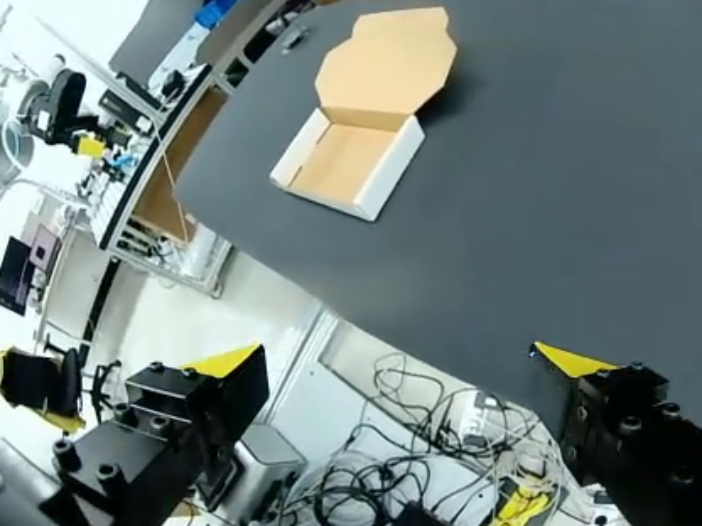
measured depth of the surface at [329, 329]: 134.9cm
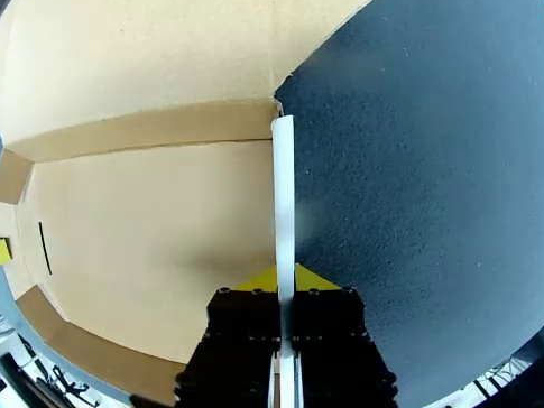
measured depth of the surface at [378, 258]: 10.8cm
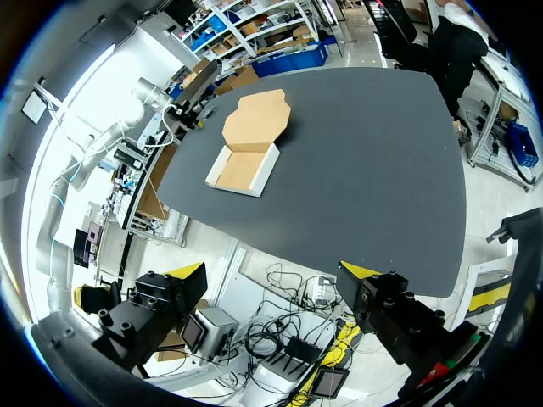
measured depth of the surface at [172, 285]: 6.9cm
